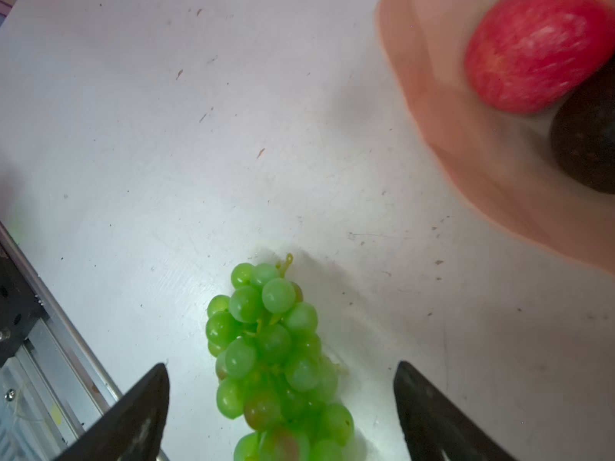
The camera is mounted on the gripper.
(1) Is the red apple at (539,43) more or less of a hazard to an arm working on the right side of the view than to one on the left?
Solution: more
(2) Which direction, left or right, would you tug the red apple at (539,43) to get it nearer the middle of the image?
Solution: left
